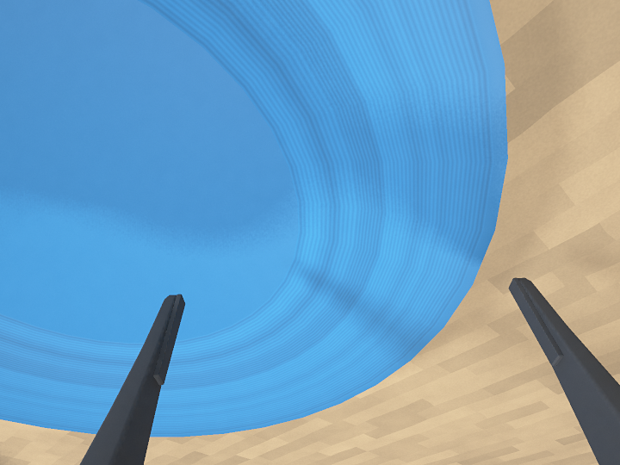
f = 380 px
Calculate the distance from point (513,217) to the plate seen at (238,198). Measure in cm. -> About 9.4 cm
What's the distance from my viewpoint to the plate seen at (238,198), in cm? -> About 12.1 cm
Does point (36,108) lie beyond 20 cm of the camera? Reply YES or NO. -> NO
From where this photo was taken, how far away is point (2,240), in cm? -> About 13.3 cm
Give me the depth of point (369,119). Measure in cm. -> About 9.3 cm
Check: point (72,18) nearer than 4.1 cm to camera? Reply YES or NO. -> NO
